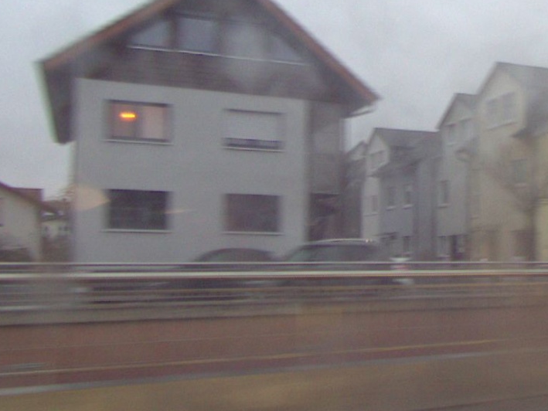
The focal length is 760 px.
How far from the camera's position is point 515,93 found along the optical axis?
3062cm

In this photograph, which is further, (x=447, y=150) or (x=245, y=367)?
(x=447, y=150)

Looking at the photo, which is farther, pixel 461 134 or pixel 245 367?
pixel 461 134

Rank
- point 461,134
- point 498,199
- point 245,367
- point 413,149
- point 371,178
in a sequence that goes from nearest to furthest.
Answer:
point 245,367 → point 498,199 → point 461,134 → point 413,149 → point 371,178

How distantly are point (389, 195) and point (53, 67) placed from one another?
23.2m

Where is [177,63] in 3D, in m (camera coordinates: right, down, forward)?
(-3.02, -4.39, 25.69)

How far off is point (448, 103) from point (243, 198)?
17019mm

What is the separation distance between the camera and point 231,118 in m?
26.1

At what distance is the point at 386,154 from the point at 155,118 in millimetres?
24827

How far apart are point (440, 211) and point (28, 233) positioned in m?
30.2

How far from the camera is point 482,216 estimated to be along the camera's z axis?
33.0 m

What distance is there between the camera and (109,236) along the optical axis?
2491 centimetres

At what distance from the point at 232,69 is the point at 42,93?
788cm

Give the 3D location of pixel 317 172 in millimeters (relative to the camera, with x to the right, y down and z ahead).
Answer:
(1568, -1106, 26662)

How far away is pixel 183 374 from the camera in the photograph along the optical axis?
539 inches

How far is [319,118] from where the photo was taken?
87.5 feet

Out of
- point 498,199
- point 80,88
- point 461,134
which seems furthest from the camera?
point 461,134

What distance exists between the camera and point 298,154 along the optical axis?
2648 cm

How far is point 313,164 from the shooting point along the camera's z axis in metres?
26.6

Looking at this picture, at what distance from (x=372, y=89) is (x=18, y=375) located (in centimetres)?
1709

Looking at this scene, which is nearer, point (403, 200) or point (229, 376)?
point (229, 376)

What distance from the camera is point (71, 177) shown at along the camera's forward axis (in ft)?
81.2

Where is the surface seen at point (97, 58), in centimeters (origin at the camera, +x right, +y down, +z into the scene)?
(-532, -436, 2502)
